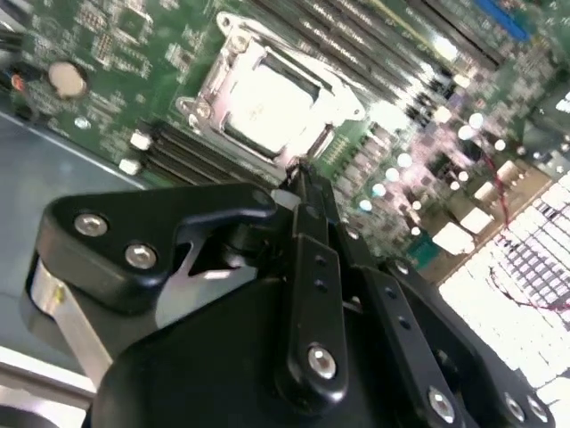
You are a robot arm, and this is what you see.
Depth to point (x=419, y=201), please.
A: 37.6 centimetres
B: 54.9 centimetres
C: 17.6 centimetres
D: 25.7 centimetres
D
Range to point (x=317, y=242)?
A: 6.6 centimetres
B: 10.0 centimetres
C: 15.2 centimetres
B
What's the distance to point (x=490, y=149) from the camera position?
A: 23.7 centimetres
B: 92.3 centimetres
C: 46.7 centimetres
A
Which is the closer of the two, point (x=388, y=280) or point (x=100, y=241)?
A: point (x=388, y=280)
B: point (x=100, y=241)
B
